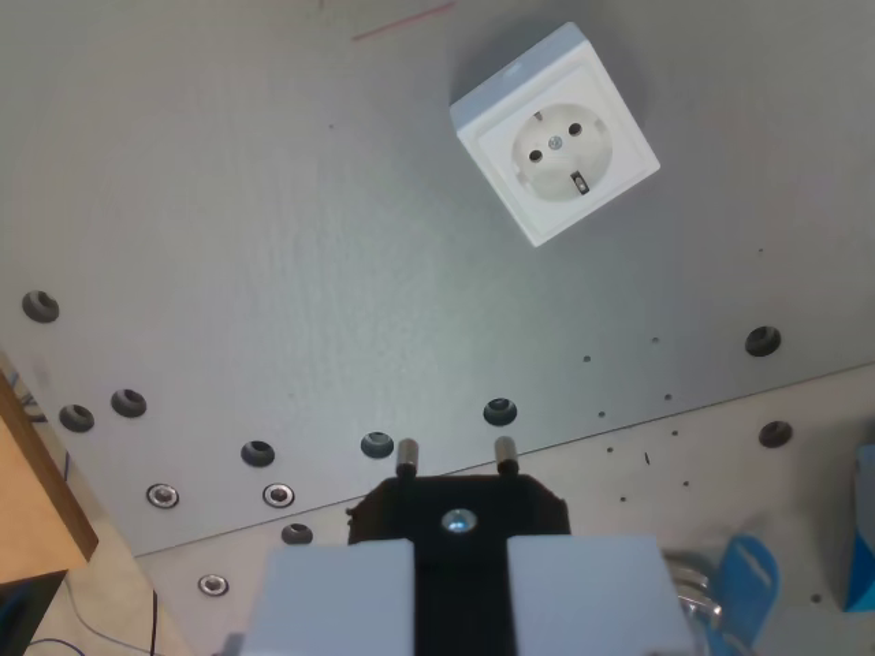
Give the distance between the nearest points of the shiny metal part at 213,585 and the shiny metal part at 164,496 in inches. 2.1
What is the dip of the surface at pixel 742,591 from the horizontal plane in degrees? 70
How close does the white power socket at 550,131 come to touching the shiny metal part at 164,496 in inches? 9.7
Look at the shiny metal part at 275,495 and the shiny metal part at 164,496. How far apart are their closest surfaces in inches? 1.8
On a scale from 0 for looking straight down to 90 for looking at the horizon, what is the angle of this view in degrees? 26
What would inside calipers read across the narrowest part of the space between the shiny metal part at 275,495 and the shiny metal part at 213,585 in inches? 2.4
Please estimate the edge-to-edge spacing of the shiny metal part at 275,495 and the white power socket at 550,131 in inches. 8.0
